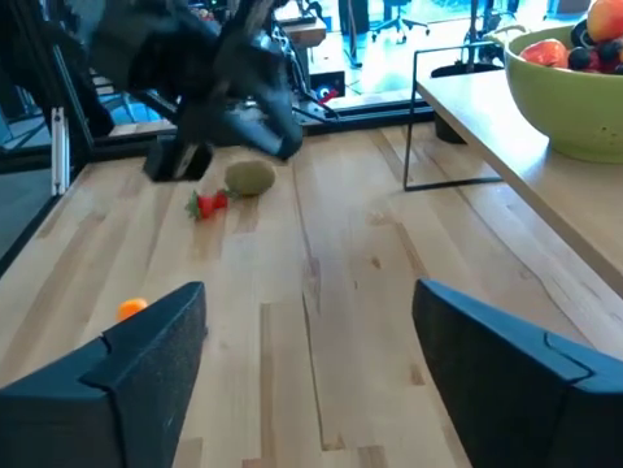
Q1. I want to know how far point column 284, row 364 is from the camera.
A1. approx. 14.5 inches

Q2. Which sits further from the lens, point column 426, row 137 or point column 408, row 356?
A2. point column 426, row 137

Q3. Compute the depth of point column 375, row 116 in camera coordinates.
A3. approx. 31.0 inches

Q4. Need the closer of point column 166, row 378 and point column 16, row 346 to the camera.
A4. point column 166, row 378

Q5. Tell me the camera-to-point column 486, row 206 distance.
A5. approx. 21.5 inches

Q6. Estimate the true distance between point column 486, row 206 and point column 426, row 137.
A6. approx. 8.9 inches

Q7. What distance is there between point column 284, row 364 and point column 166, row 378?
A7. approx. 12.0 inches

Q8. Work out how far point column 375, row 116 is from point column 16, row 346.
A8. approx. 25.7 inches

